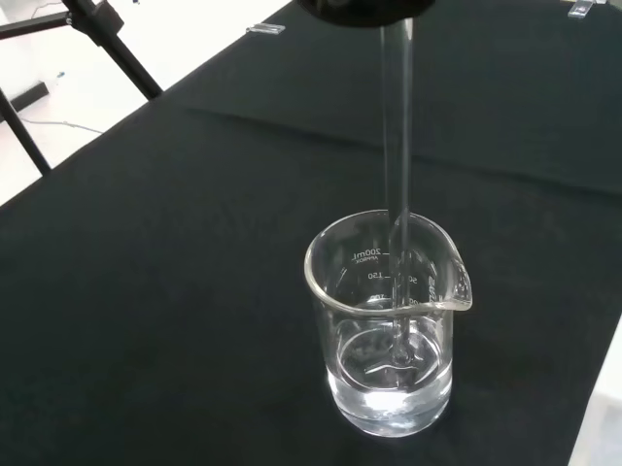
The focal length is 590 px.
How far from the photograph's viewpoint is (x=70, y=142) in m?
1.974

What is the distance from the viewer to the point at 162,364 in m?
0.353

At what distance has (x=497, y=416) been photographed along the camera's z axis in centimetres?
30.1

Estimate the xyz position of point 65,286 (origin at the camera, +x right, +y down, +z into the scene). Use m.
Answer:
(-0.172, 0.037, 0.415)

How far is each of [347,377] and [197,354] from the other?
0.110 meters

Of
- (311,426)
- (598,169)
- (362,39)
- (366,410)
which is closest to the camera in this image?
(366,410)

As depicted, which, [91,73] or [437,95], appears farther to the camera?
[91,73]

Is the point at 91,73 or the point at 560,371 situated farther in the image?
the point at 91,73

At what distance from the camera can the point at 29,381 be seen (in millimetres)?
357

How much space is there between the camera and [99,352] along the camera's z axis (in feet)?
1.203

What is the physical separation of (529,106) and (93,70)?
2226mm

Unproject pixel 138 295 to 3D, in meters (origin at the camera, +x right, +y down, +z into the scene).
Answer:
(-0.117, 0.041, 0.399)

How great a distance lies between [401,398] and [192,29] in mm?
2488

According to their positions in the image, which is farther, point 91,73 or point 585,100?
point 91,73

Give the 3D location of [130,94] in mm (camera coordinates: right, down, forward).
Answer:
(-667, -510, 2180)

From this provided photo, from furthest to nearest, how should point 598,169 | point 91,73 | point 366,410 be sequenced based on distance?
point 91,73, point 598,169, point 366,410

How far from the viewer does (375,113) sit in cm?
53.5

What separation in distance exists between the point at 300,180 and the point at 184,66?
6.372 feet

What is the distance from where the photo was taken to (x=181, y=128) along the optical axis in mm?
559

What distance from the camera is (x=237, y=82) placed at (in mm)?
617

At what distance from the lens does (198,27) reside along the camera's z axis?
252.5cm

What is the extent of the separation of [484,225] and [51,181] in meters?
0.365

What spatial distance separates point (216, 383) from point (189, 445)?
0.037 metres
